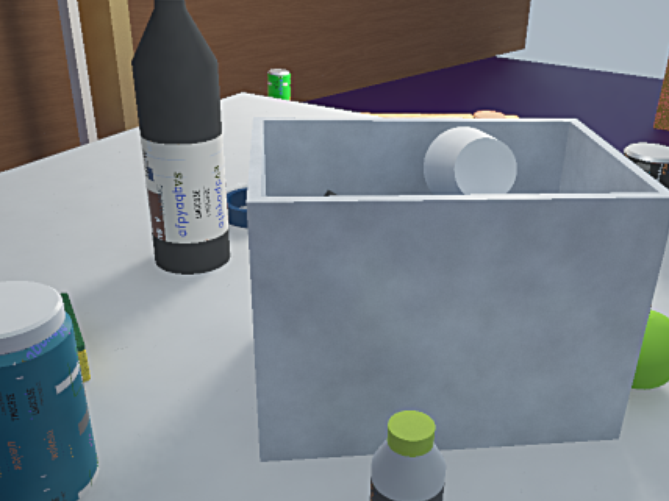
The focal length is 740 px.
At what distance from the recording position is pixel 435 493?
460 millimetres

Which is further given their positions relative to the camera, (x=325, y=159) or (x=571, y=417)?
(x=325, y=159)

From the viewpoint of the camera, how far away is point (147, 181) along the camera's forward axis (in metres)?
0.839

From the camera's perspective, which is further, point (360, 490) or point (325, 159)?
point (325, 159)

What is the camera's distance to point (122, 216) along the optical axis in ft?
3.338

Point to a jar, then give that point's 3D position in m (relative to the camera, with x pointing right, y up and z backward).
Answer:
[16, 397], at (-0.200, -0.093, -0.479)

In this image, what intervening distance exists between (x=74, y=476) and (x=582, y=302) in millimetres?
388

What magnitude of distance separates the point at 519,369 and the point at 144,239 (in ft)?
1.827

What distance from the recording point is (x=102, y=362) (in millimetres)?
704

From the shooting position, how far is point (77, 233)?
3.169 ft

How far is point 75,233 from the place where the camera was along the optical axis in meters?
0.966

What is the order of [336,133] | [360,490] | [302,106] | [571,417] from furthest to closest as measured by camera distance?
[302,106] → [336,133] → [571,417] → [360,490]

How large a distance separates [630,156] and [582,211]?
0.510 metres

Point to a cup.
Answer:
(469, 164)

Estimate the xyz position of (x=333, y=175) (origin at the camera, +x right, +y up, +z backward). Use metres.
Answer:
(0.000, 0.069, -0.683)

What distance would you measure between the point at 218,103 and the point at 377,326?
38.8 cm

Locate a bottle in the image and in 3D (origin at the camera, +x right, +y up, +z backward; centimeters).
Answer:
(182,138), at (-15.9, 11.8, -79.7)

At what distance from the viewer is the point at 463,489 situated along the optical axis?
55.0 cm

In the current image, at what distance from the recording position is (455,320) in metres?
0.536

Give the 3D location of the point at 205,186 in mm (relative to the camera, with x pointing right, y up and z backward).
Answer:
(-141, 70, -830)
